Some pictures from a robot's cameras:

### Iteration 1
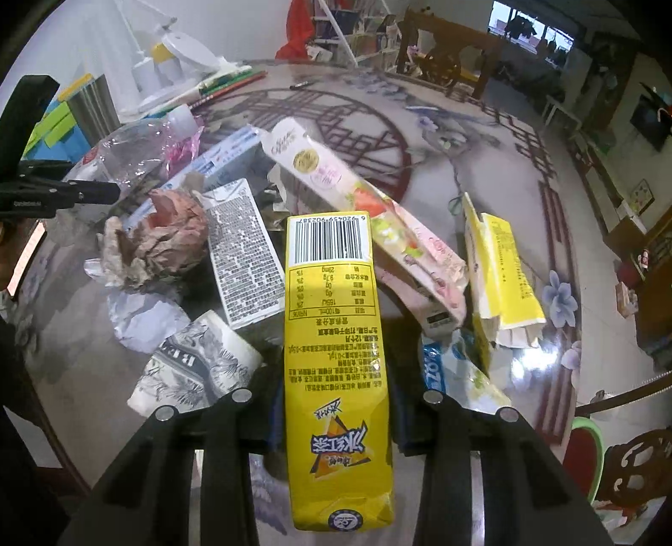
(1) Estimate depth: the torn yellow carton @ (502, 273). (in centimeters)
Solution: Somewhere near 14.9cm.
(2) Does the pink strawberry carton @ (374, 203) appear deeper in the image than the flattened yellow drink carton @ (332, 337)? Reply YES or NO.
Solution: YES.

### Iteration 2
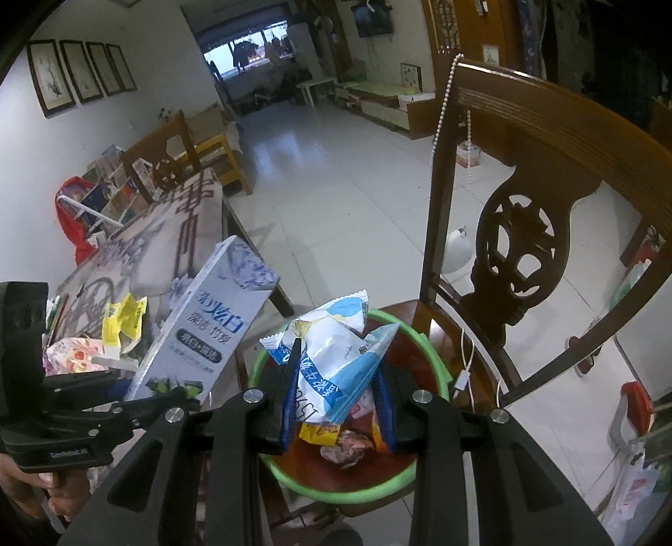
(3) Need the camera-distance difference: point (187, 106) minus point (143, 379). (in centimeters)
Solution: Point (187, 106) sits 248.2cm further back.
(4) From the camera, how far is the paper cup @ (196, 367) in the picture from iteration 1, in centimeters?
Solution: I'd say 12.1cm.

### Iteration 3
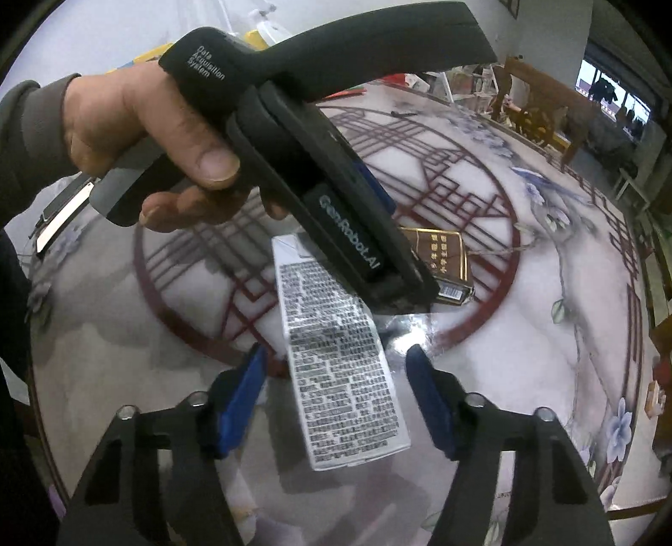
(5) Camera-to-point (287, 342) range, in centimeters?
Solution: It's 9.9cm away.
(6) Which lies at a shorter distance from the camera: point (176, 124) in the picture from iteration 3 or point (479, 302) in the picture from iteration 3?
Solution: That's point (176, 124) in the picture from iteration 3.
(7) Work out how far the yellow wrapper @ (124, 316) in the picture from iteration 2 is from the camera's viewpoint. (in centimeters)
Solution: Depth: 29.2cm.
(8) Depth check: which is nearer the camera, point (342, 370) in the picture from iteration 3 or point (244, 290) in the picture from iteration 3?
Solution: Point (342, 370) in the picture from iteration 3 is closer.
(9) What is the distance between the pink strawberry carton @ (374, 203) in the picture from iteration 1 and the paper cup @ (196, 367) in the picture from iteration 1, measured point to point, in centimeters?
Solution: Roughly 13.1cm.
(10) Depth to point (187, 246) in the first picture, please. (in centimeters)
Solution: 12.3cm or so.
